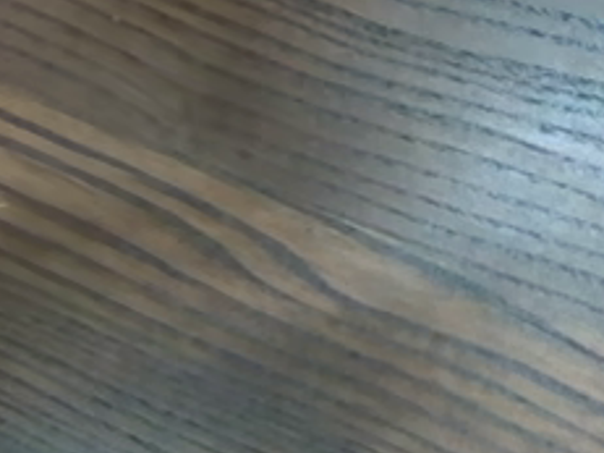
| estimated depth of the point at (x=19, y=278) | 18.2 centimetres |
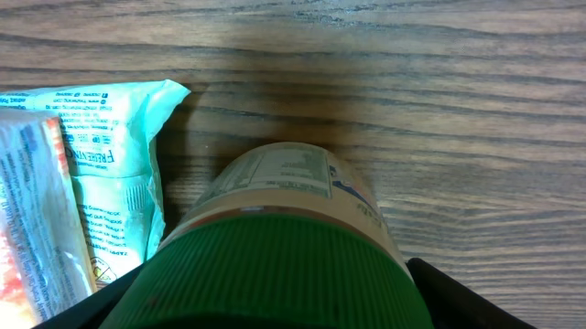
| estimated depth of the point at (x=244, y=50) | 10.6 centimetres |
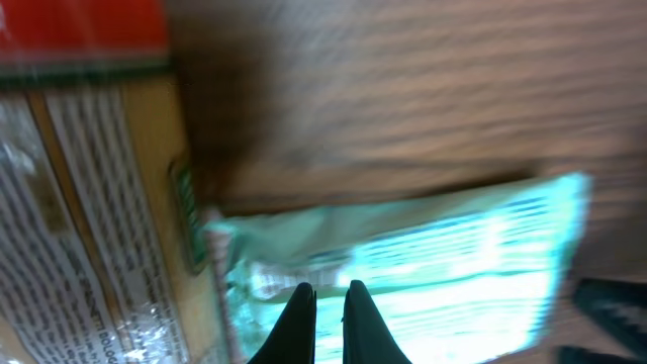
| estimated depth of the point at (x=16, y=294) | 6.4 centimetres |
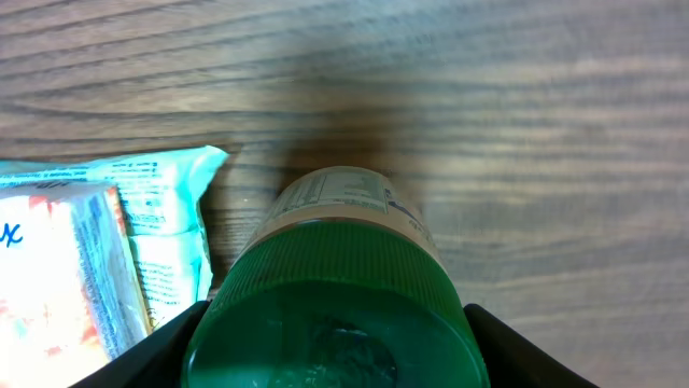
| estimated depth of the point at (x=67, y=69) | 13.7 centimetres |
